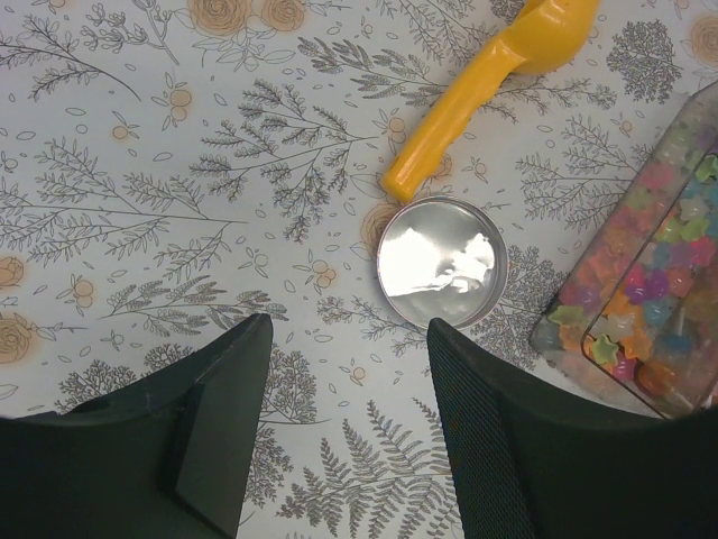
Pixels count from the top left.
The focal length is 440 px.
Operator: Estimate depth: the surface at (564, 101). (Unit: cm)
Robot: 30.9 centimetres
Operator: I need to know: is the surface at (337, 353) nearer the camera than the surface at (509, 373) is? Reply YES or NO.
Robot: NO
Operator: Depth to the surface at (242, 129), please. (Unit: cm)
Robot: 27.9 centimetres
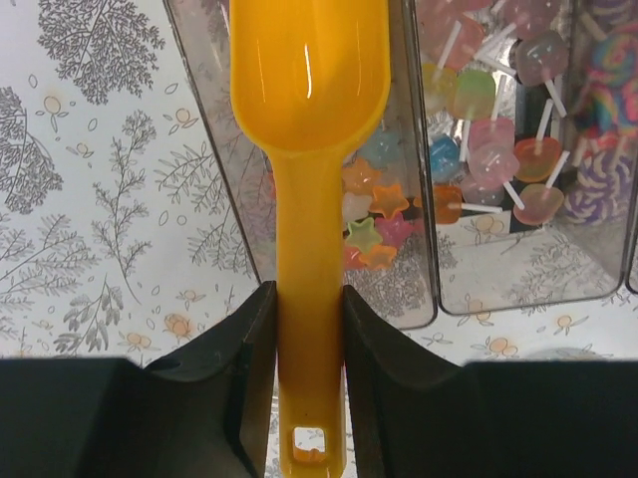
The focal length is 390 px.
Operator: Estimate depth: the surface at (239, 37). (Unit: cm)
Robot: 12.7 centimetres
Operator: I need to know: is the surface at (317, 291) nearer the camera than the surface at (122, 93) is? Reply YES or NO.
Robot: YES
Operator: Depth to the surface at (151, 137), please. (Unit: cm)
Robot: 21.3 centimetres
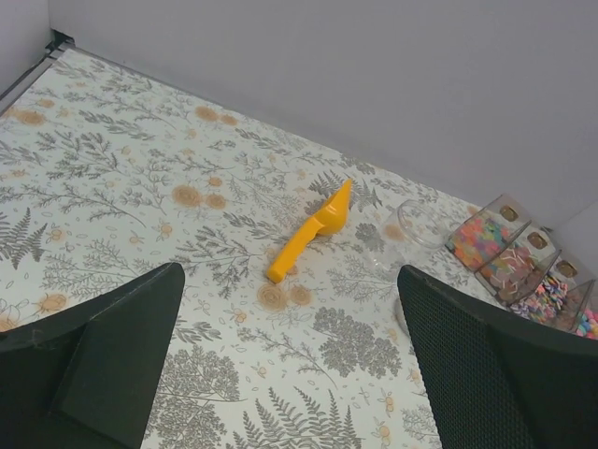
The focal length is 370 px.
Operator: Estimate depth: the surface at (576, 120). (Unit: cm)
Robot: 70.9 centimetres
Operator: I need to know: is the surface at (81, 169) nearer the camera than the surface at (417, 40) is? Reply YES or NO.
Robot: YES
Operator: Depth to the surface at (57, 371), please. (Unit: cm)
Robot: 7.2 centimetres
